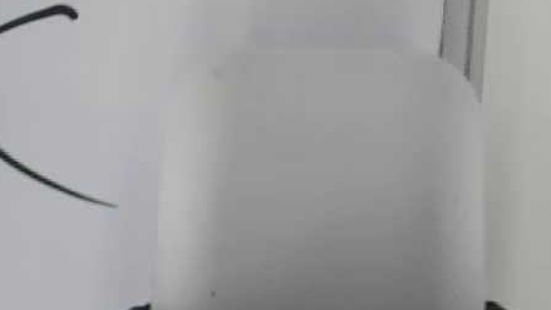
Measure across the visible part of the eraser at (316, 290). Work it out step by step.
Physical span ≈ 5.8 cm
Opposite edges: (158, 289), (481, 293)
Span in the image = sqrt((481 - 158)^2 + (293 - 289)^2) = 323 px
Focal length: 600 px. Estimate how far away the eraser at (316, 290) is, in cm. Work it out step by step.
Depth = focal length * physical span / span in the image = 600 * 5.8 / 323 = 10.8 cm
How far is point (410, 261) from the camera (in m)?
0.105
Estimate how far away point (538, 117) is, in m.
0.262
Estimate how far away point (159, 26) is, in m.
0.248
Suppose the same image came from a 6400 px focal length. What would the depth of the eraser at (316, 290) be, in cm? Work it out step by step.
Depth = focal length * physical span / span in the image = 6400 * 5.8 / 323 = 114.9 cm
